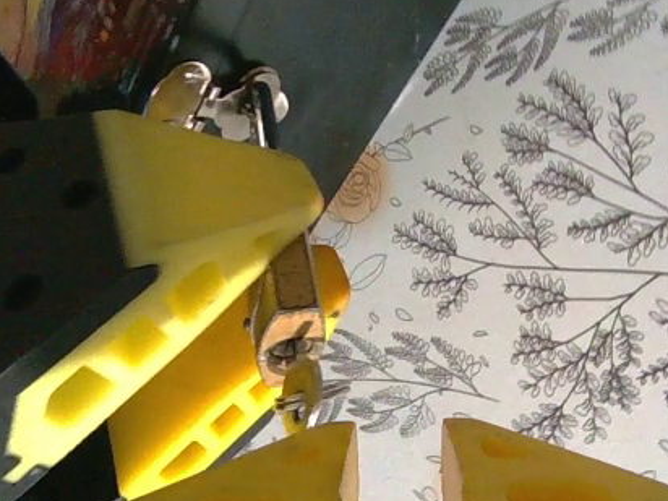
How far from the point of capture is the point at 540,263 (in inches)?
6.75

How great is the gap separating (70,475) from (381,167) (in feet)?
0.414

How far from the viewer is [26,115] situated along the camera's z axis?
0.187 meters

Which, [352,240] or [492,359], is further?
[352,240]

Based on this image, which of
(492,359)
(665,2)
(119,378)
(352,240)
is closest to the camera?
(119,378)

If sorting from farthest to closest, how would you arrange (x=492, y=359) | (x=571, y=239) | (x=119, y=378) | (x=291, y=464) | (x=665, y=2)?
(x=492, y=359) > (x=571, y=239) > (x=665, y=2) > (x=119, y=378) > (x=291, y=464)

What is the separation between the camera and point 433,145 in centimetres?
19.5

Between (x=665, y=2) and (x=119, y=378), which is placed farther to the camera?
(x=665, y=2)

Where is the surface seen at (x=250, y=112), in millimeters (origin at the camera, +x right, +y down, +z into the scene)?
(-21, -34, 158)

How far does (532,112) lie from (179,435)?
4.72 inches

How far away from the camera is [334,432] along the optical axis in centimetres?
8.6

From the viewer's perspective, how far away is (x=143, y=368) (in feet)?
0.355

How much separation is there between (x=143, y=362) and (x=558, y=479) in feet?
0.222

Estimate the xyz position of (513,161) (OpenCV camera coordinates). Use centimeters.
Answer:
(5.1, -2.5, 17.5)

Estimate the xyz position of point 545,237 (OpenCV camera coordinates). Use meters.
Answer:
(0.058, -0.004, 0.170)

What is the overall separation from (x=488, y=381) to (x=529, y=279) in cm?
3.4

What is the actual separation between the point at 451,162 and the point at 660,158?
6.2 cm

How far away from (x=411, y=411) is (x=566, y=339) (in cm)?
6.2

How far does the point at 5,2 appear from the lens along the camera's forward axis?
0.685ft

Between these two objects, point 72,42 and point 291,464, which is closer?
point 291,464

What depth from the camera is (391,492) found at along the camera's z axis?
0.217 metres

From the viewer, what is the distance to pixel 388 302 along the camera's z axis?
0.213 metres

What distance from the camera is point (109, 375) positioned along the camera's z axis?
0.104 meters
